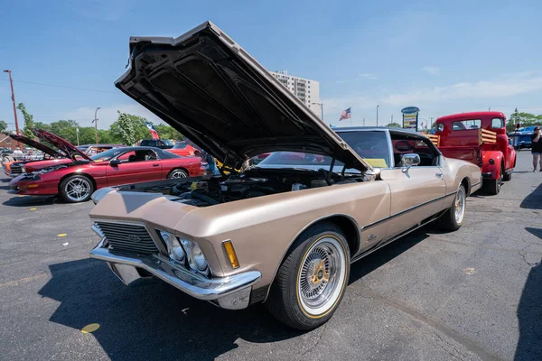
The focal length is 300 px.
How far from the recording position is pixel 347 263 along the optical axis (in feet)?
7.92

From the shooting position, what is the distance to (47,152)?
28.2ft

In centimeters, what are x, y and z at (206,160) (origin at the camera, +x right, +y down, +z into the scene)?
(-204, -64, 945)

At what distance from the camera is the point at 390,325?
217 cm

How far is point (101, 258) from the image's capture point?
215cm

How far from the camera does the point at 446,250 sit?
362 centimetres

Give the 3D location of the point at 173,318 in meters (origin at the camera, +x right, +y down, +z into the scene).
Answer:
(-0.75, 1.06, 2.31)

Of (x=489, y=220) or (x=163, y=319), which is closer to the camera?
(x=163, y=319)

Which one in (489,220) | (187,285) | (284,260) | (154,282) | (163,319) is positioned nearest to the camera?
(187,285)

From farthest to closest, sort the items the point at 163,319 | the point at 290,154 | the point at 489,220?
1. the point at 489,220
2. the point at 290,154
3. the point at 163,319

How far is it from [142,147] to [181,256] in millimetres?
7338

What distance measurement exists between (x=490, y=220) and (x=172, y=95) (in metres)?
5.18

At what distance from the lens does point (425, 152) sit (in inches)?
213

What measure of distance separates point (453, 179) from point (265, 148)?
8.74 ft

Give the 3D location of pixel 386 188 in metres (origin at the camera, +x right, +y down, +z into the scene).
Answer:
(1.07, 0.07, 2.78)

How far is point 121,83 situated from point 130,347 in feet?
6.83

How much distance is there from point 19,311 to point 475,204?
24.0 ft

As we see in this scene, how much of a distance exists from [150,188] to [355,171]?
83.4 inches

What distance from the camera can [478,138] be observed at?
23.9 ft

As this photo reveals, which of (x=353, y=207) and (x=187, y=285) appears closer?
(x=187, y=285)

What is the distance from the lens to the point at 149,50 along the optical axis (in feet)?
6.64

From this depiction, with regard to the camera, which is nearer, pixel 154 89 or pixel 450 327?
pixel 450 327

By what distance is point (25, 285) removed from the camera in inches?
114
